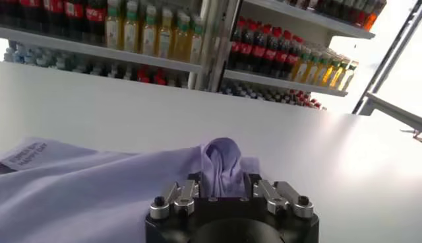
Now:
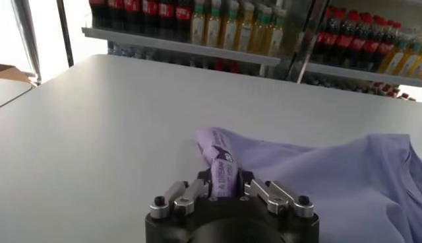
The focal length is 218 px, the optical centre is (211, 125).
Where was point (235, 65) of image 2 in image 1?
[160, 71]
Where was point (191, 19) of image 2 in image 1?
[105, 22]
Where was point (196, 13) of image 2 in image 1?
[110, 16]
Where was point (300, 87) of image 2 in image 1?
[196, 94]
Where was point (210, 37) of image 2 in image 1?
[127, 41]
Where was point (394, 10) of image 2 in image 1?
[301, 27]
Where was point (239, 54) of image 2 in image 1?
[161, 60]
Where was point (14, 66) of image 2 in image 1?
out of view
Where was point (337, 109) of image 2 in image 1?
[225, 115]
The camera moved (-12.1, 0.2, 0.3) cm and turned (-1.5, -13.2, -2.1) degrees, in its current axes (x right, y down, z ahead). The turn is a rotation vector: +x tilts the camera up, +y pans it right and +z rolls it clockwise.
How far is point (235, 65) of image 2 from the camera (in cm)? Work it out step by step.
Match in image 1: (160, 71)
Lens distortion: small
Corrected for the turn = (160, 71) rotated by (1.5, 13.2, 2.1) degrees = (213, 65)
Disparity in x = 213 − 235 = -22 px
Pixels from centre = 213 − 211 = 2 px
Depth = (focal length × move right − pixels from centre × move ahead) / disparity = (218 × (-12.1) − 2 × 0.3) / (-22) = (-2637.8 − 0.6) / (-22) = -2638.4 / (-22) = 119.9 cm
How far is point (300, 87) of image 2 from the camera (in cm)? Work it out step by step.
Match in image 1: (196, 94)
Lens distortion: small
Corrected for the turn = (196, 94) rotated by (1.5, 13.2, 2.1) degrees = (248, 88)
Disparity in x = 248 − 300 = -52 px
Pixels from centre = 248 − 211 = 37 px
Depth = (focal length × move right − pixels from centre × move ahead) / disparity = (218 × (-12.1) − 37 × 0.3) / (-52) = (-2637.8 − 11.1) / (-52) = -2648.9 / (-52) = 50.9 cm
